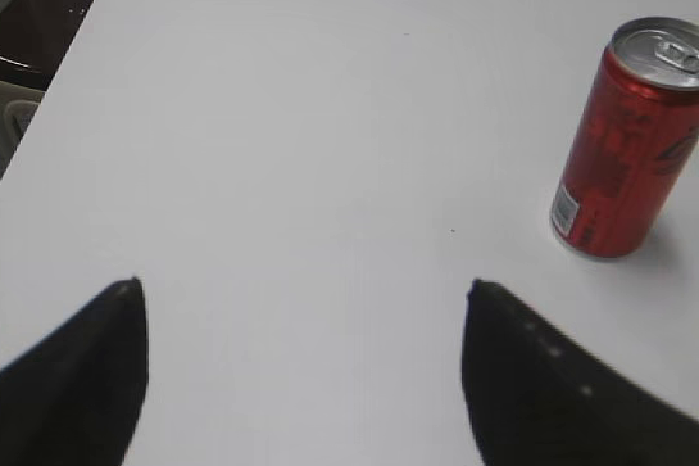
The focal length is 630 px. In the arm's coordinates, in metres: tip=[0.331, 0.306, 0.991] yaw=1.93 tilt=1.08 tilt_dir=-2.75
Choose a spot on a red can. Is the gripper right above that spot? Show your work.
Red can: at (625, 158)
Where the gripper would land: below the image
Gap right in the image ≈ 0.161 m
Gap up in the image ≈ 0.161 m
Image right, in the arm's axes = (cos(yaw), sin(yaw)) = (cos(1.93), sin(1.93)) = (-0.352, 0.936)
Image up, in the arm's axes = (-sin(yaw), cos(yaw)) = (-0.936, -0.352)
Move = gap right × image right + gap up × image up = 0.161 × (-0.352, 0.936) + 0.161 × (-0.936, -0.352) = (-0.207, 0.094) m
New position = tip + move = (0.331, 0.306) + (-0.207, 0.094) = (0.124, 0.400) m
Distance to move = √((-0.207)² + 0.094²) = 0.227 m
Lined up (within 0.02 m)? 0.227 ≥ 0.02, so no
